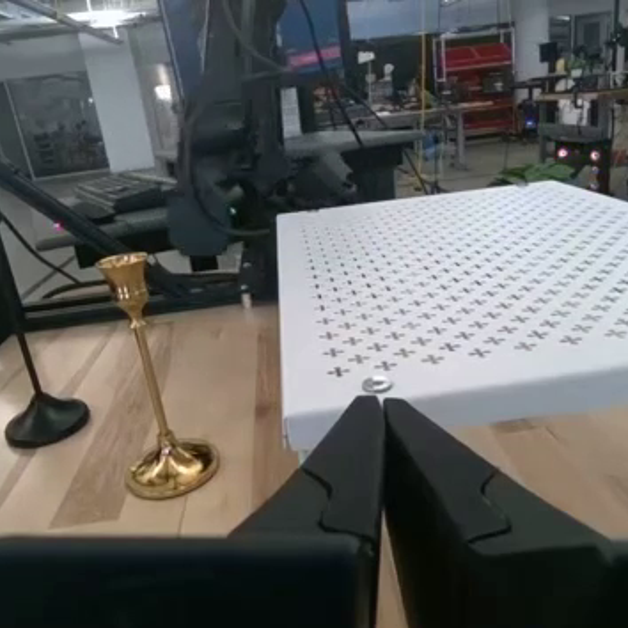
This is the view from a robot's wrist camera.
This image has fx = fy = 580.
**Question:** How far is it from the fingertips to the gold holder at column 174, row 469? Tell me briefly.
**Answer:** 13.3 in in a straight line.

